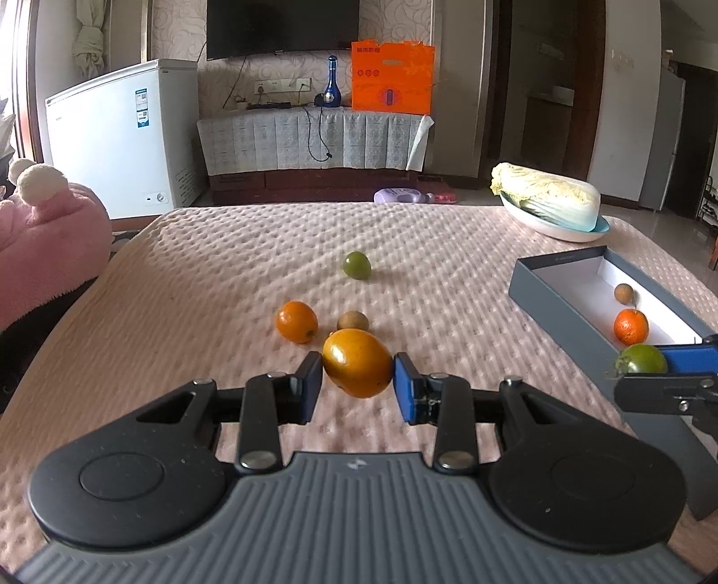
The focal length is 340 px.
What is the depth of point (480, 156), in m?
2.050
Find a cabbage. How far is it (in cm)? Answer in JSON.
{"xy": [564, 201], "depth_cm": 44.0}
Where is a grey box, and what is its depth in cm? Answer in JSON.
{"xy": [582, 341], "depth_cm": 22.7}
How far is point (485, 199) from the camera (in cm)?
204.8
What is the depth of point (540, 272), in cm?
31.4
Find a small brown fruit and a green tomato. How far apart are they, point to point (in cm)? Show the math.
Small brown fruit: at (352, 319), depth ≈ 26.0 cm
Green tomato: at (357, 266), depth ≈ 33.3 cm
Gap in the image plane ≈ 4.4 cm
Depth gap = 33.3 - 26.0 = 7.3 cm
Total distance = √(gap in the image plane² + depth gap²) = √(4.4² + 7.3²) = 8.5 cm
